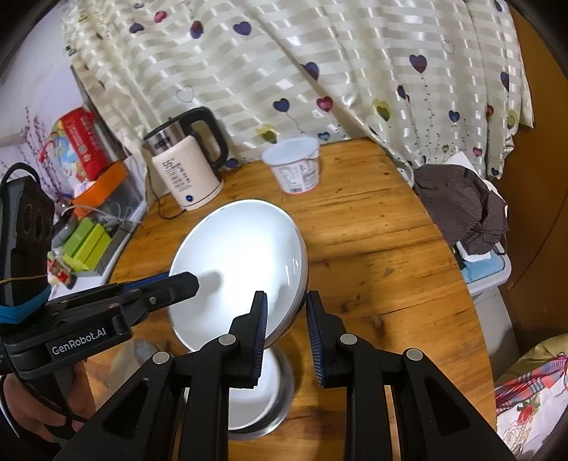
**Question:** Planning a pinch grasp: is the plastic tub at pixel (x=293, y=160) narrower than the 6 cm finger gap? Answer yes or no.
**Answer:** No

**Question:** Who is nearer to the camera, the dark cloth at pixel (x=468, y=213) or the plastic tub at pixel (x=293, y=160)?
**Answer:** plastic tub

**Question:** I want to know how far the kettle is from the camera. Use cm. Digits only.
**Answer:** 45.5

